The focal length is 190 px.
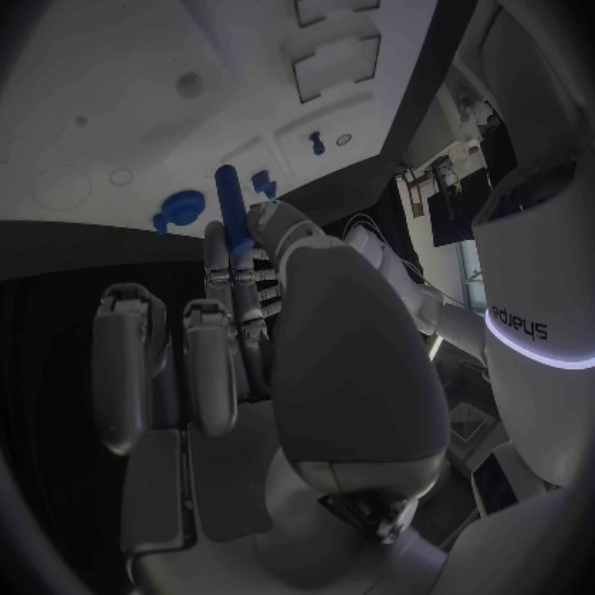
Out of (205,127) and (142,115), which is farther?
(205,127)

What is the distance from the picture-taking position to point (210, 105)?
105 millimetres

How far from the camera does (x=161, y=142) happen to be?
11.1cm

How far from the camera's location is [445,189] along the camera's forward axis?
93.0 centimetres

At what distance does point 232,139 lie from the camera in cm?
15.4

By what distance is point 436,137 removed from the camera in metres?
0.773

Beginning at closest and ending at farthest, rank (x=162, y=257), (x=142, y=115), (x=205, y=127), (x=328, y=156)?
(x=142, y=115) < (x=205, y=127) < (x=328, y=156) < (x=162, y=257)

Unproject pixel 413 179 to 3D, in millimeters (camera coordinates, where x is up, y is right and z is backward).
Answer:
(1048, 1338, -1788)

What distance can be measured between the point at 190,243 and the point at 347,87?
36.4 centimetres

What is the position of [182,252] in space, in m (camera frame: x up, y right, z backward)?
(0.083, -0.264, -0.384)

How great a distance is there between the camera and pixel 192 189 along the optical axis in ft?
0.653

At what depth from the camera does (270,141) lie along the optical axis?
17.7 cm

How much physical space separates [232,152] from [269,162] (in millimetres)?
55

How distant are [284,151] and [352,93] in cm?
9.5

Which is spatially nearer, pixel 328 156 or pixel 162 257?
pixel 328 156

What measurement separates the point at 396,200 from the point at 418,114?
129.4cm

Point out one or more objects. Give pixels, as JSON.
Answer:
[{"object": "peg", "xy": [229, 202]}]

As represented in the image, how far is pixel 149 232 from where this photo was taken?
236 mm
